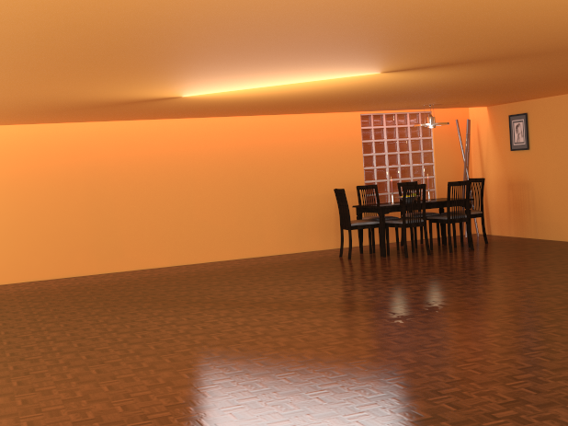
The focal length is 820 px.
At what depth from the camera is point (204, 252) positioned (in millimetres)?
9864

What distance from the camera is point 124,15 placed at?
323 centimetres

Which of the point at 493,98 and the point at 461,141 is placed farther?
the point at 461,141

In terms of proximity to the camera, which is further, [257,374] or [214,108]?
[214,108]

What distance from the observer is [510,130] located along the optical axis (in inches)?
406

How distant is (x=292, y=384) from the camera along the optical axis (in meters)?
4.06

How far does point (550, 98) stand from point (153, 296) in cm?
529

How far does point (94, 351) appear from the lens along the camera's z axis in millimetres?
5165

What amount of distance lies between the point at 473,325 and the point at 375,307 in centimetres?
101

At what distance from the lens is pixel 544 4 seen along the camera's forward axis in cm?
354

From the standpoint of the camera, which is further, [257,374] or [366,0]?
[257,374]

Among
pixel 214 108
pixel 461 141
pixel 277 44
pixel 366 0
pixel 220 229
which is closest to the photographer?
pixel 366 0

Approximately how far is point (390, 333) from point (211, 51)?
6.76 feet

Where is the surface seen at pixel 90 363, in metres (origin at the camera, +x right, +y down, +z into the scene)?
(-1.14, 0.88, 4.84)

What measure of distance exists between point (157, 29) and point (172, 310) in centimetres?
336

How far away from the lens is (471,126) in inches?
439

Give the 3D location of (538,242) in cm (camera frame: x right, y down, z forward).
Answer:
(302, 35, 962)

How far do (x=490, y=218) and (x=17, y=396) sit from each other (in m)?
7.91

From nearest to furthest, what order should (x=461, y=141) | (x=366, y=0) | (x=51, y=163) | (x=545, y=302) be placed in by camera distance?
(x=366, y=0), (x=545, y=302), (x=51, y=163), (x=461, y=141)

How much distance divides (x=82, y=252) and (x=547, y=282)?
5.21 metres

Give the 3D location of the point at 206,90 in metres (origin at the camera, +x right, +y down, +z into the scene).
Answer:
(-0.60, -0.95, 6.35)

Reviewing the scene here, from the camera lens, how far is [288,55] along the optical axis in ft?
15.3

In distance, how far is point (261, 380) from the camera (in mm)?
4178
